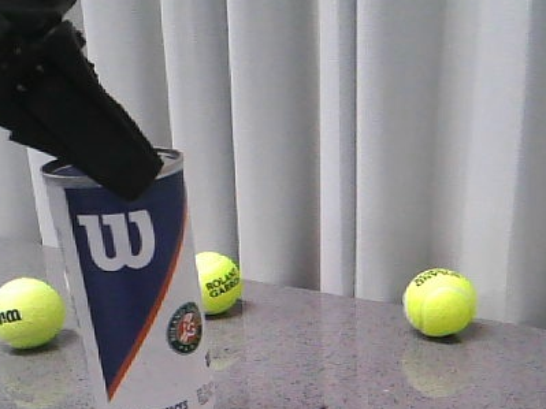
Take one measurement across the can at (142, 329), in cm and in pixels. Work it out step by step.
Physical span ~ 6.7 cm
Edges: (81, 338), (201, 321)
Apparent span = sqrt((201 - 81)**2 + (338 - 321)**2) = 121 px
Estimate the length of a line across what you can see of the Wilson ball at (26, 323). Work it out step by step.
Physical span ~ 6.5 cm
Edges: (26, 278), (26, 348)
Apparent span = 348 - 278 = 70 px
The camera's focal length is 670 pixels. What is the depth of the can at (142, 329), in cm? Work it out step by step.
Depth = focal length * physical span / apparent span = 670 * 6.7 / 121 = 37.1 cm
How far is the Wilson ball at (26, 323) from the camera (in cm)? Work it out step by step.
Depth = focal length * physical span / apparent span = 670 * 6.5 / 70 = 62.2 cm
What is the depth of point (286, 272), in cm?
82.1
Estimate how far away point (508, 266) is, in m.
0.673
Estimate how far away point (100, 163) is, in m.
0.317
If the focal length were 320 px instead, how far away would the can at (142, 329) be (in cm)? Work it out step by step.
Depth = focal length * physical span / apparent span = 320 * 6.7 / 121 = 17.7 cm
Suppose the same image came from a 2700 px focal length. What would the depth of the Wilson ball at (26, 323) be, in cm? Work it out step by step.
Depth = focal length * physical span / apparent span = 2700 * 6.5 / 70 = 250.7 cm
